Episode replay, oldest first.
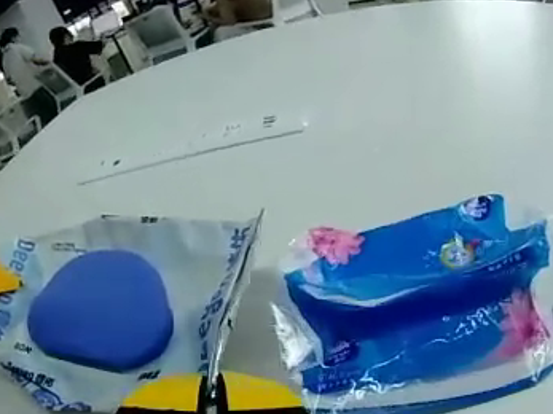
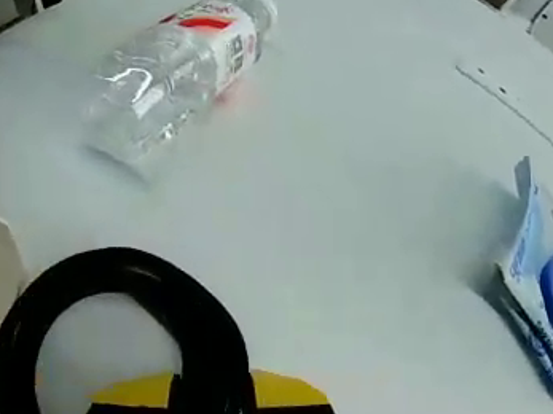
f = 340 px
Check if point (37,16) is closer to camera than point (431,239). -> no
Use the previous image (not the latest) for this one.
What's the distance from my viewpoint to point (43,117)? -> The scene depth at point (43,117) is 260.8 cm.
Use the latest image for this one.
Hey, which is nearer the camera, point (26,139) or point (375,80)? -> Checking point (26,139) against point (375,80), the one with less depth is point (26,139).
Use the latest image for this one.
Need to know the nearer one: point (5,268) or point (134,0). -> Of point (5,268) and point (134,0), the shallower in depth is point (5,268).
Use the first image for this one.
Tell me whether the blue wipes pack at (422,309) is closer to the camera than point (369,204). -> yes
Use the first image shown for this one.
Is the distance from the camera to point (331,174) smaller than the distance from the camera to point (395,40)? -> yes
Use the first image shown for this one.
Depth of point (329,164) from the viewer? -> Along the camera's viewing axis, point (329,164) is 26.7 cm out.
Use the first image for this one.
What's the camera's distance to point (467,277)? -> Along the camera's viewing axis, point (467,277) is 12.6 cm out.
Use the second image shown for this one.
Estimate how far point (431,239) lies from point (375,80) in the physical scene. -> The direct distance between point (375,80) and point (431,239) works out to 14.6 cm.
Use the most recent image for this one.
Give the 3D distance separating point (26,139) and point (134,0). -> The actual distance between point (26,139) and point (134,0) is close to 24.4 cm.
